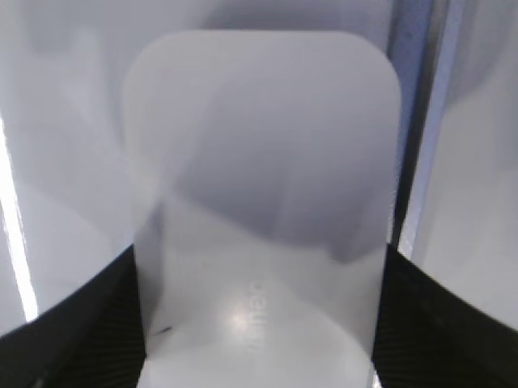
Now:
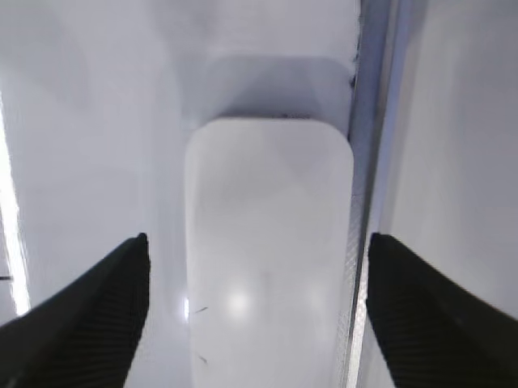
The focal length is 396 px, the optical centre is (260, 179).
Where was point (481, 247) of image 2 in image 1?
out of view
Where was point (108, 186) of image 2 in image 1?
[38, 150]
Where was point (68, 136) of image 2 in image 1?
out of view
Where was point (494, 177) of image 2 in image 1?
out of view
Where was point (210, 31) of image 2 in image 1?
out of view
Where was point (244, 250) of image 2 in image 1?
[230, 246]
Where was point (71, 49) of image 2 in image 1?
out of view
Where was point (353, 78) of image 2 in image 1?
out of view
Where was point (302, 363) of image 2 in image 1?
out of view
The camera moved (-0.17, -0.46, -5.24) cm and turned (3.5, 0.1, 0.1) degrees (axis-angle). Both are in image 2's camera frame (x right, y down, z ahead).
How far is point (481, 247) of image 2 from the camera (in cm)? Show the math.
Match in image 1: out of view, so can't triangulate
Estimated depth ≈ 20.0 cm
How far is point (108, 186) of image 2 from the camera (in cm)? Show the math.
Match in image 1: (38, 150)
Lens distortion: small
Without the rotation = (38, 150) rotated by (-3.5, -0.1, -0.1) degrees = (38, 175)
Shift in x = 38 - 108 = -70 px
Pixels from centre = 38 - 260 = -222 px
Depth = (focal length · move right - pixels from centre · move ahead) / shift = (396 · (-0.17) - (-222) · (-5.24)) / (-70) = (-67.32 - 1163.28) / (-70) = -1230.6 / (-70) = 17.6 cm
